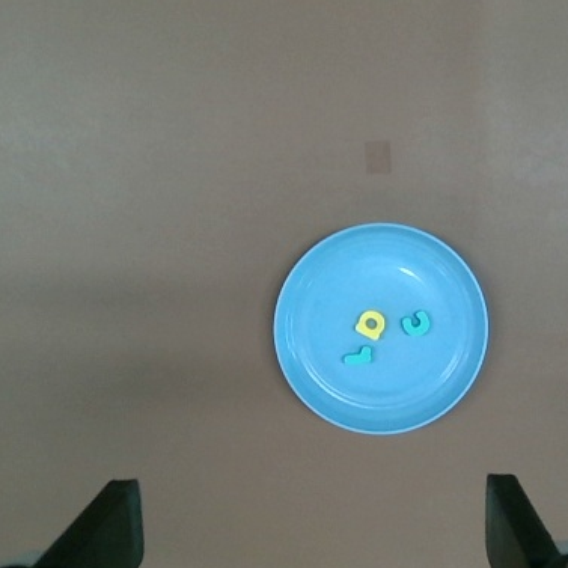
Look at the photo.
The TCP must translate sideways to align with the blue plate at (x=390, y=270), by 4.4 centimeters to the right.
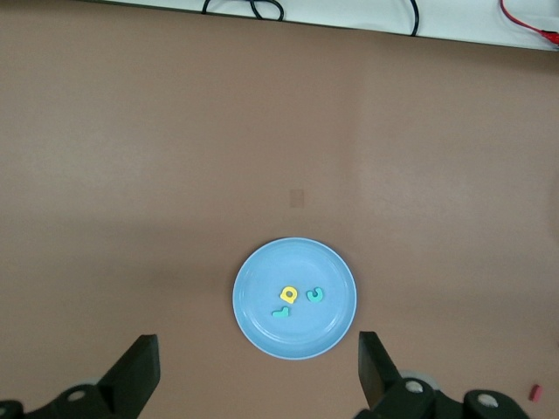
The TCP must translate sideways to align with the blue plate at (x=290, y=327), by 2.3 centimeters to the right.
